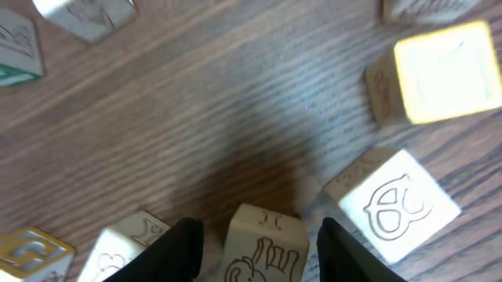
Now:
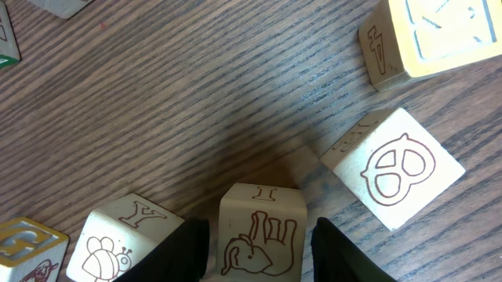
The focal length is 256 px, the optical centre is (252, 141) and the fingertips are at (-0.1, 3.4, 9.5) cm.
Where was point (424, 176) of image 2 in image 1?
[423, 214]
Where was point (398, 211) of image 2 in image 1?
[397, 246]
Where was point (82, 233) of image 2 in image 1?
[95, 249]
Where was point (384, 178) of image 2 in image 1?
[386, 214]
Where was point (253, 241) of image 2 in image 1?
[254, 265]
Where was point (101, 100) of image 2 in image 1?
[118, 119]
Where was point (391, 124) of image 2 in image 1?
[394, 164]
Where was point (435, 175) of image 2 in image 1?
[433, 214]
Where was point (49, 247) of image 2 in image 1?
[56, 259]
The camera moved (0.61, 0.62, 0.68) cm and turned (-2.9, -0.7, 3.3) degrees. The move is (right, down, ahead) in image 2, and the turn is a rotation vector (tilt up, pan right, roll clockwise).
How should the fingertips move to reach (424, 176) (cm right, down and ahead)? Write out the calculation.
Match in image 1: (423, 214)
Lens distortion: small
Corrected for the turn = (423, 214) rotated by (2.9, 0.7, -3.3) degrees = (429, 191)
Disparity in y = 191 − 176 = 15 px
Pixels from centre = 191 − 141 = 50 px
Depth = (focal length × move down − pixels from centre × move ahead) / disparity = (256 × 0.62 − 50 × 0.68) / 15 = (158.72 − 34) / 15 = 124.72 / 15 = 8.3 cm
Right of the camera = (x − centre x) × depth / focal length = (424 − 252) × 8.3 / 256 = 5.6 cm
Down from the camera = (y − centre y) × depth / focal length = (176 − 141) × 8.3 / 256 = 1.1 cm
Offset = (right, down, depth) − fingertips = (5.6, 1.1, 8.3) − (-0.1, 3.4, 9.5) = (5.7, -2.3, -1.2) cm
Would the fingertips close on that exact spot? no
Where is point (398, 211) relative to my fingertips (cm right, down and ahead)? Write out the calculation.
Match in image 1: (397, 246)
Lens distortion: small
Corrected for the turn = (397, 246) rotated by (2.9, 0.7, -3.3) degrees = (404, 223)
Disparity in y = 223 − 211 = 12 px
Pixels from centre = 223 − 141 = 82 px
Depth = (focal length × move down − pixels from centre × move ahead) / disparity = (256 × 0.62 − 82 × 0.68) / 12 = (158.72 − 55.76) / 12 = 102.96 / 12 = 8.6 cm
Right of the camera = (x − centre x) × depth / focal length = (398 − 252) × 8.6 / 256 = 4.9 cm
Down from the camera = (y − centre y) × depth / focal length = (211 − 141) × 8.6 / 256 = 2.4 cm
Offset = (right, down, depth) − fingertips = (4.9, 2.4, 8.6) − (-0.1, 3.4, 9.5) = (5.0, -1.0, -0.9) cm
Would the fingertips close on that exact spot? no
